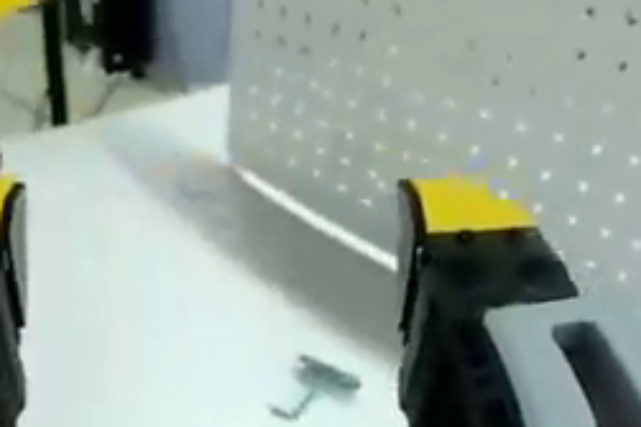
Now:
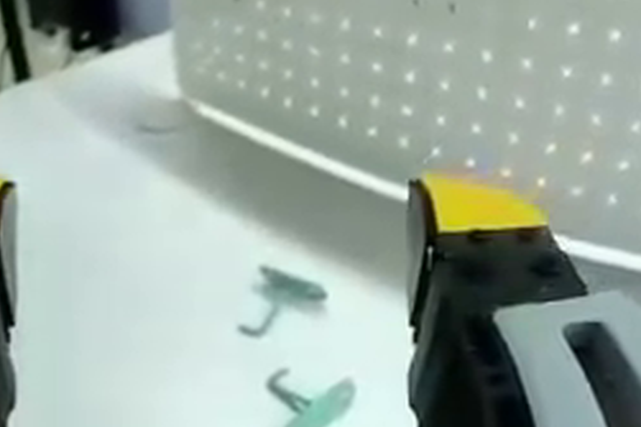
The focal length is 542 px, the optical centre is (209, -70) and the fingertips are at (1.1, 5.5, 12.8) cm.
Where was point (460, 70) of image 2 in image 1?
[497, 141]
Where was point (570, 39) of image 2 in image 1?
[605, 120]
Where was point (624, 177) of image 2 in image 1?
[638, 255]
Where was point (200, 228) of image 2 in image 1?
[238, 304]
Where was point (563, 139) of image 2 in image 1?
[584, 213]
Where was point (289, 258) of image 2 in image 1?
[328, 347]
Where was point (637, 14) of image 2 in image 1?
out of view
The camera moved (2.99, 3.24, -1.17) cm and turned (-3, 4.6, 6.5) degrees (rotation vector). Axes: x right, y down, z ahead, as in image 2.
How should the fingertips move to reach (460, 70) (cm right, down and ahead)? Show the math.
Match in image 1: (497, 141)
Lens distortion: too large to triangulate
Depth by eye ≈ 29.7 cm
Right of the camera ≈ 15.3 cm
Down from the camera ≈ 8.5 cm
From the fingertips = (right, down, depth) - fingertips = (15.3, 8.5, 29.7) - (1.1, 5.5, 12.8) = (14.2, 3.0, 16.9) cm
Would closing now pinch that exact spot? no
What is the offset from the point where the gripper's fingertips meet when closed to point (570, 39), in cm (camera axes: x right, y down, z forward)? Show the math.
Match in image 1: (605, 120)
Lens distortion: too large to triangulate
Depth by eye ≈ 24.3 cm
Right of the camera ≈ 19.6 cm
Down from the camera ≈ 5.9 cm
From the fingertips = (right, down, depth) - fingertips = (19.6, 5.9, 24.3) - (1.1, 5.5, 12.8) = (18.5, 0.4, 11.5) cm
Would closing now pinch that exact spot? no
